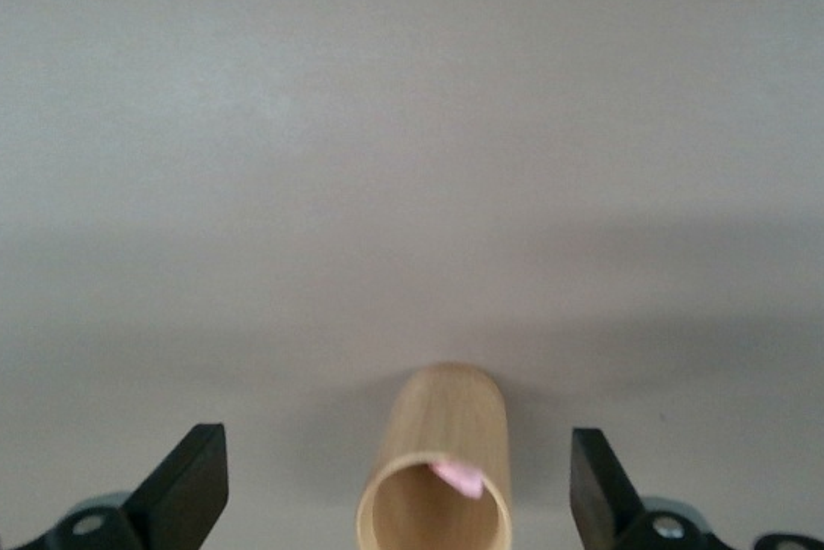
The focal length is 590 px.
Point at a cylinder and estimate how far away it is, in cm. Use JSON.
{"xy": [433, 537], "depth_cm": 33.8}
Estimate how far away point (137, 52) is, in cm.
38.9
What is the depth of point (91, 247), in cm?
41.3
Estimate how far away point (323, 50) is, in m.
0.379
